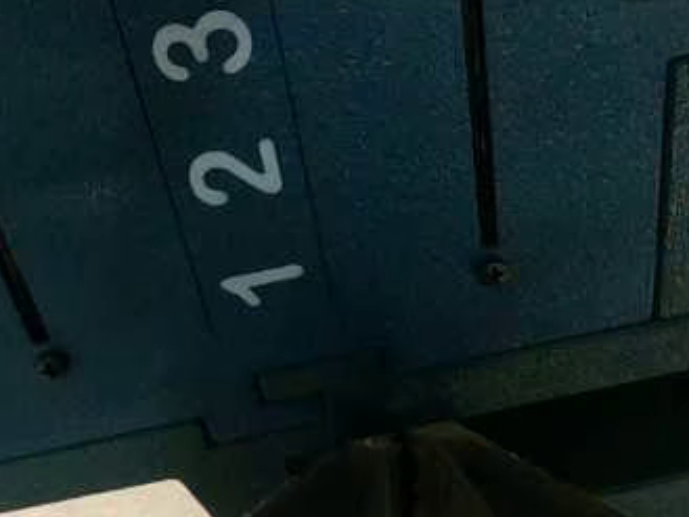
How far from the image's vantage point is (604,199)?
0.116m

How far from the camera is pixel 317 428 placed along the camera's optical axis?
0.432ft

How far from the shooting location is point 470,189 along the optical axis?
0.112m

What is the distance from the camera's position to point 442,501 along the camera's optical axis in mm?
103

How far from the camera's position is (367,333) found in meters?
0.123

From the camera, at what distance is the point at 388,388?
5.09 inches

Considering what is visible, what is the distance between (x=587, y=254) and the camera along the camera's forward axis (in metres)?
0.121

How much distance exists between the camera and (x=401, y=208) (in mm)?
112

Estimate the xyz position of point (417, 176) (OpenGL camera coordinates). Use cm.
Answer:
(0.9, 1.0, -11.0)

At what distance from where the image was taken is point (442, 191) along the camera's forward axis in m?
0.112
